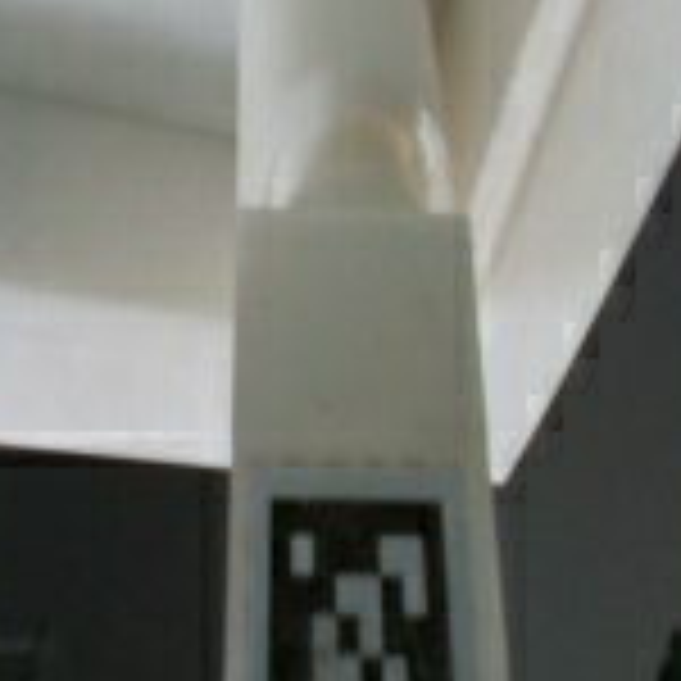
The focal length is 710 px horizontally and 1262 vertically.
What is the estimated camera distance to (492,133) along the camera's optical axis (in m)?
0.108

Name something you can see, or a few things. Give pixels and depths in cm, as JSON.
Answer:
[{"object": "white panel", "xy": [29, 224], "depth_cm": 12.0}, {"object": "leg", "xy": [360, 497], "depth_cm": 8.4}]

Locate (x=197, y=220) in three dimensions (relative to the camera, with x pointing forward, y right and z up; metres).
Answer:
(0.129, -0.026, 0.012)

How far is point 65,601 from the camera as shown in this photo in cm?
22.5

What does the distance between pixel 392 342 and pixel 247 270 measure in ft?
0.063

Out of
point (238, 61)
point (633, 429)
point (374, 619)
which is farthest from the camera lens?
point (633, 429)

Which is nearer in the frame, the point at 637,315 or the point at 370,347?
the point at 370,347

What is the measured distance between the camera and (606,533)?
23.2 cm

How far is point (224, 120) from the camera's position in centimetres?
13.5

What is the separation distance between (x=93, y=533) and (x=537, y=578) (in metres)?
0.143

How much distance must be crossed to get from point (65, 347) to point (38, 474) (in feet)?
0.257

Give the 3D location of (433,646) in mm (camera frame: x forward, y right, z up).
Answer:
(81, 10, -19)

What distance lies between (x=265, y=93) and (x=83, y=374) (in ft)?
0.159

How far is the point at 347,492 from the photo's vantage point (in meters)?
0.085

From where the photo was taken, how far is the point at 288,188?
0.101 metres

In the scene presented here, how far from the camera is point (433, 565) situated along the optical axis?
0.083 meters

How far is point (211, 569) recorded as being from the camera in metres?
0.223

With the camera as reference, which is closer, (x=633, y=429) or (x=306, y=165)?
(x=306, y=165)
